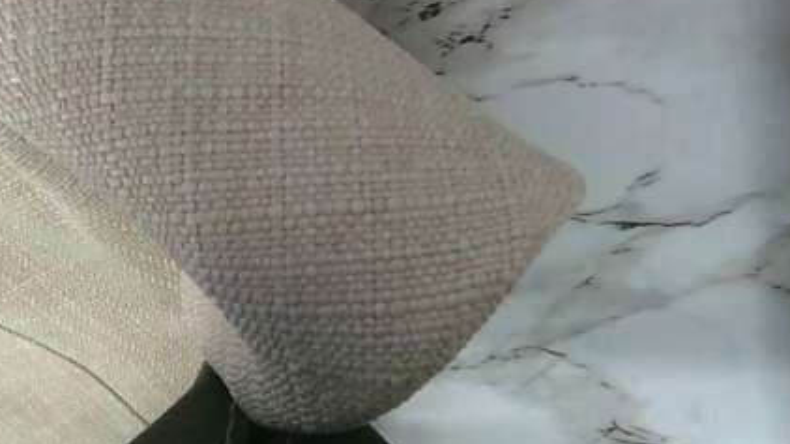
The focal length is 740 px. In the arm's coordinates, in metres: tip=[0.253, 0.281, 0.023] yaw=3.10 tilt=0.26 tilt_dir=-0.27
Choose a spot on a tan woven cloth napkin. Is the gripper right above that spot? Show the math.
Tan woven cloth napkin: at (15, 94)
Going straight down, the gripper lands at: (285, 316)
Offset right in the image ≈ -0.022 m
Offset up in the image ≈ 0.073 m
Image right, in the arm's axes = (cos(yaw), sin(yaw)) = (cos(3.10), sin(3.10)) = (-0.999, 0.042)
Image up, in the arm's axes = (-sin(yaw), cos(yaw)) = (-0.042, -0.999)
Move = offset right × image right + offset up × image up = -0.022 × (-0.999, 0.042) + 0.073 × (-0.042, -0.999) = (0.019, -0.074) m
Target = tip + move = (0.253, 0.281) + (0.019, -0.074) = (0.272, 0.207) m
Distance to move = √(0.019² + (-0.074)²) = 0.076 m
Lined up (within 0.02 m)? 0.076 ≥ 0.02, so no
